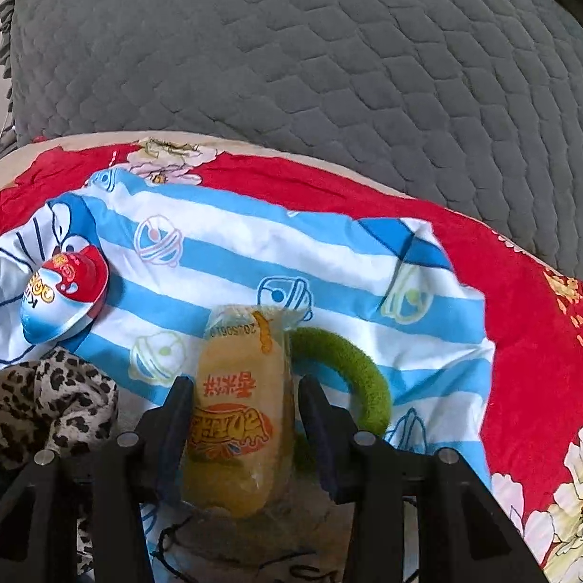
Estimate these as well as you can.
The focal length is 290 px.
Q1. Suppose a sheet of paper hides the photo's left half. Would most of the grey quilted headboard near (381,80) be hidden?
(A) no (B) yes
A1. (A)

Q2. Assuming x increases rightward, does the grey quilted headboard near (381,80) have a smaller x-coordinate than the image's centre pixel?
(A) yes (B) no
A2. (B)

